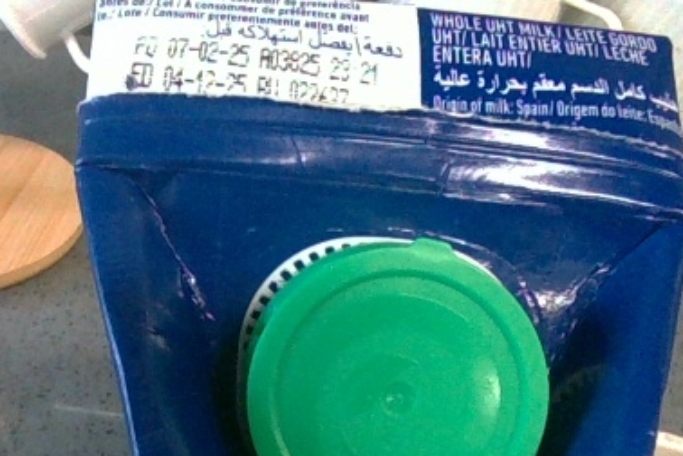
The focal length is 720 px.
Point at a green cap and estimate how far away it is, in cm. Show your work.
Position in the image: (398, 373)
Edges: (248, 414), (546, 414)
Size in the image = 546 - 248 = 298 px
Real size ≈ 2.9 cm
Distance = focal length · real size / size in the image = 720 · 2.9 / 298 = 7.0 cm
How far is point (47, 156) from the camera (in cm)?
38.8
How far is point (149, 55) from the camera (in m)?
0.08
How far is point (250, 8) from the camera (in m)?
0.08
